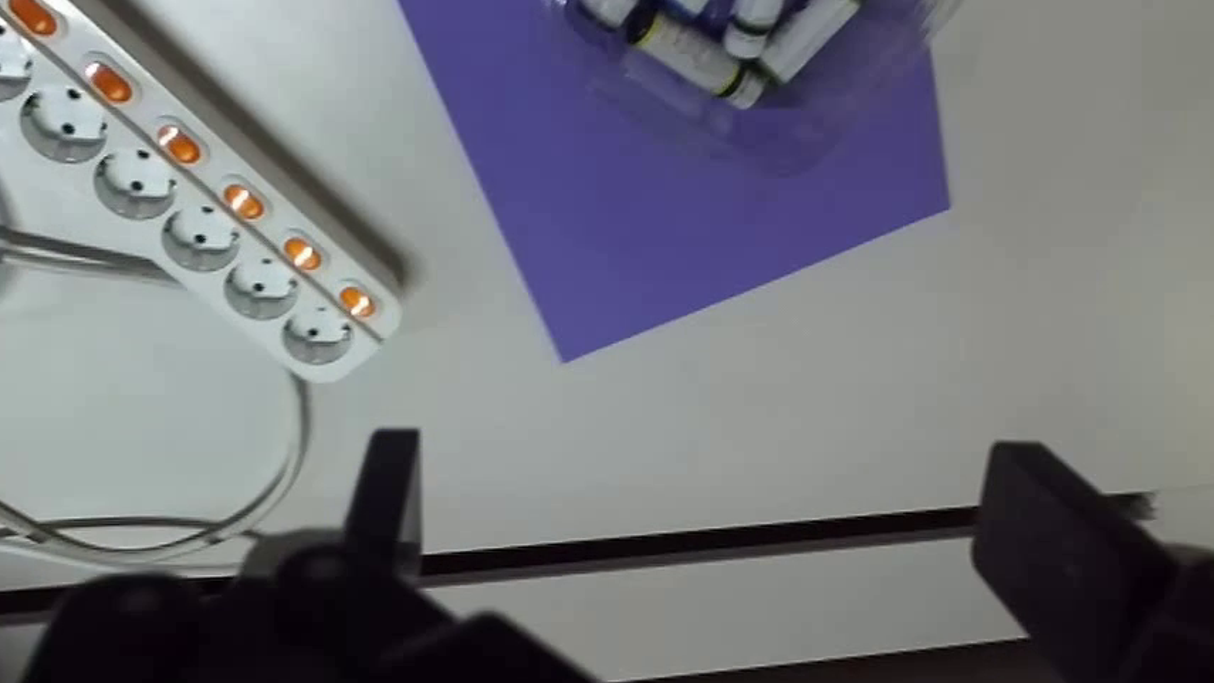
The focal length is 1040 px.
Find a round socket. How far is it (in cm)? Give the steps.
Location: (60, 112)
Endpoints: (22, 124), (107, 124)
Apparent span = 107 − 22 = 85 px
Physical span ≈ 4.0 cm
Distance = focal length × physical span / apparent span = 1040 × 4.0 / 85 = 48.9 cm
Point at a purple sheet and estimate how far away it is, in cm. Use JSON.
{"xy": [653, 226], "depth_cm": 62.1}
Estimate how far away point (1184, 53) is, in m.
0.608
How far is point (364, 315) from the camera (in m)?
0.582
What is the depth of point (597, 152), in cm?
58.7
